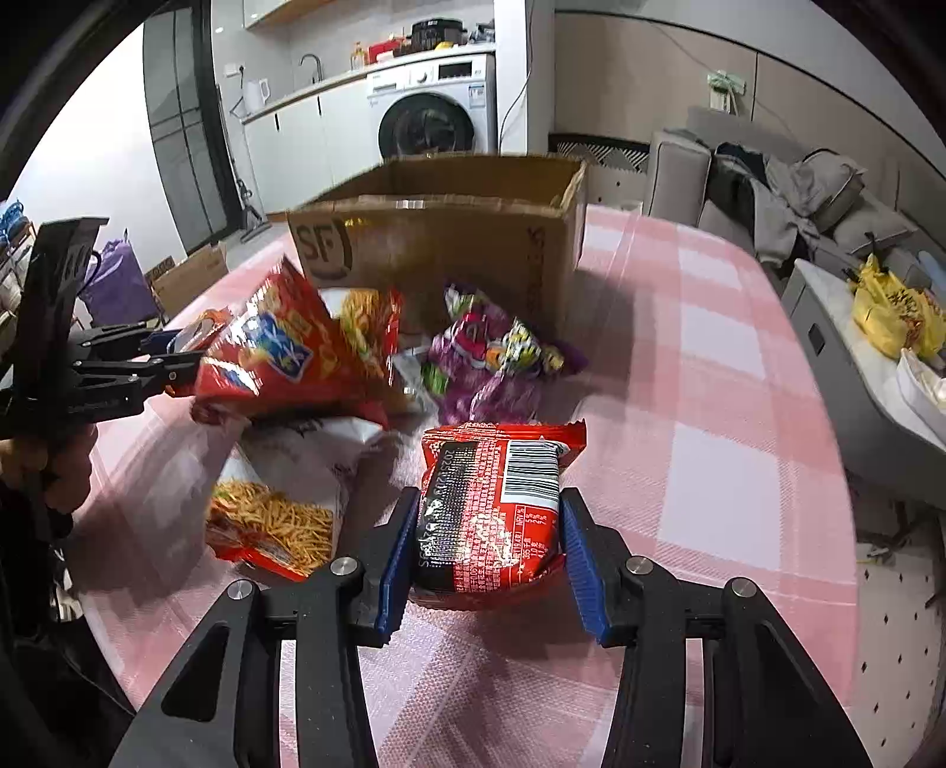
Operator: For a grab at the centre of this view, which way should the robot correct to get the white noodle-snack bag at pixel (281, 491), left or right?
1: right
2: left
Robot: 2
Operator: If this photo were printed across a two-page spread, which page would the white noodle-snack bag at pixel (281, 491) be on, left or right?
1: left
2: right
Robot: 1
